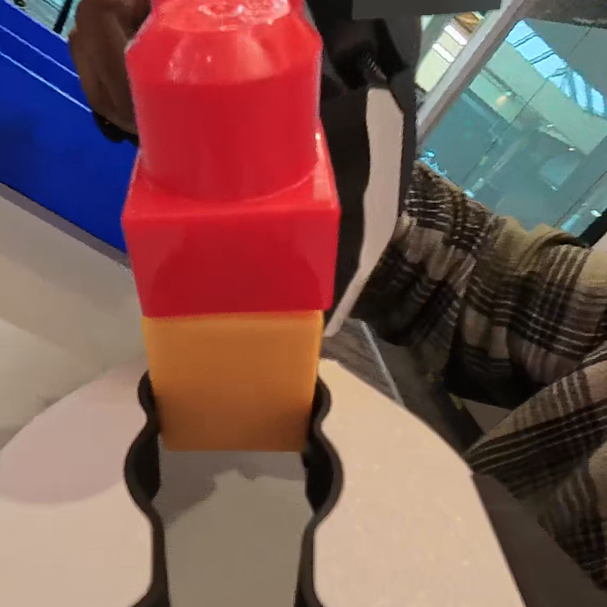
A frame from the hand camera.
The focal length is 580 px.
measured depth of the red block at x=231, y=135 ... 82 mm
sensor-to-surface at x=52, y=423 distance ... 95 mm
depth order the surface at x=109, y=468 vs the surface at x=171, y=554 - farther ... The surface at x=171, y=554
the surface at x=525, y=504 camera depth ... 399 mm
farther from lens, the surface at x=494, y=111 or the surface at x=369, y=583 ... The surface at x=494, y=111
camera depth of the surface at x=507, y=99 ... 4606 mm
